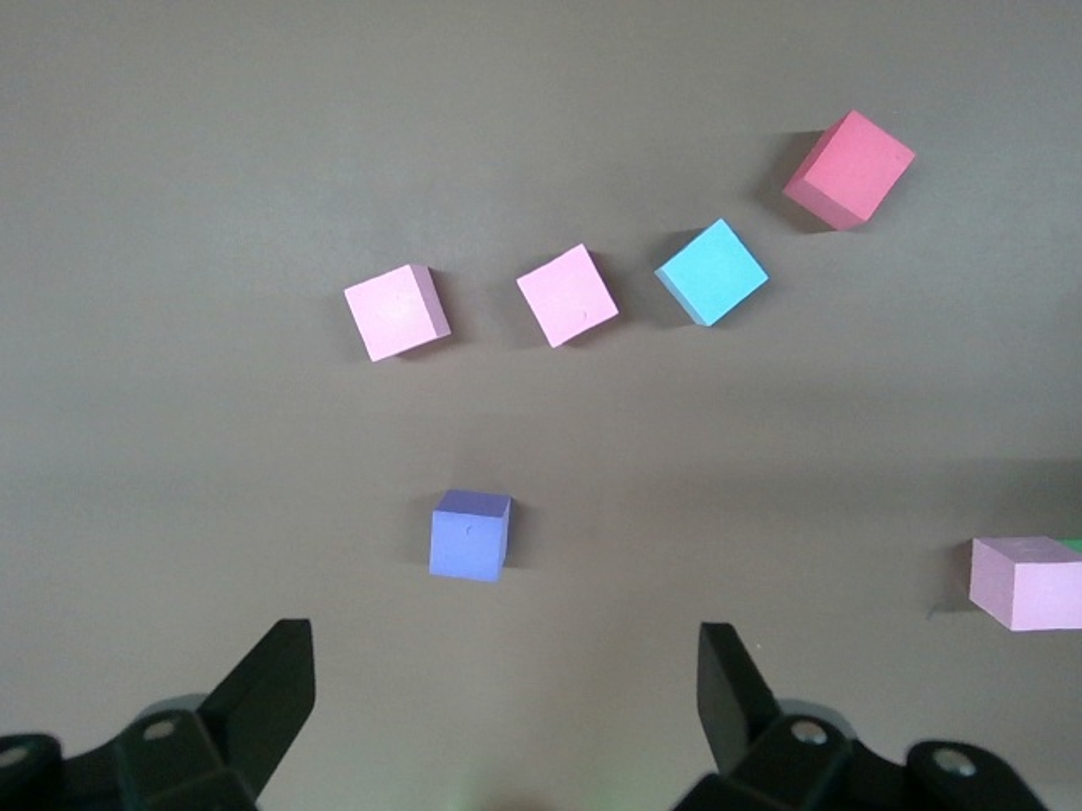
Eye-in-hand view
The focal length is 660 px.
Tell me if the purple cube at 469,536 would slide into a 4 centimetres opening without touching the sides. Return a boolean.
false
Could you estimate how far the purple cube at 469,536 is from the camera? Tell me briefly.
56.1 centimetres or so.
